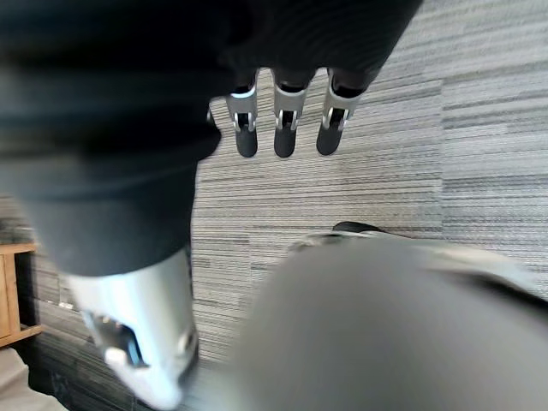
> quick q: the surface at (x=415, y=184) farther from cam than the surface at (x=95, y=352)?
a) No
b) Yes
a)
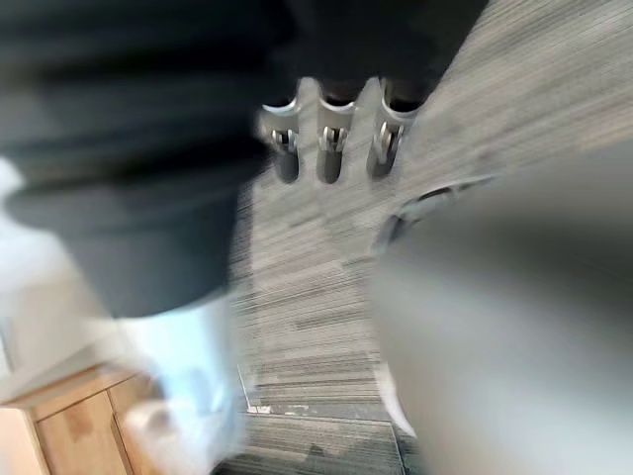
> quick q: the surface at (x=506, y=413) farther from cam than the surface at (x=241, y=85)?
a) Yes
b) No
a)
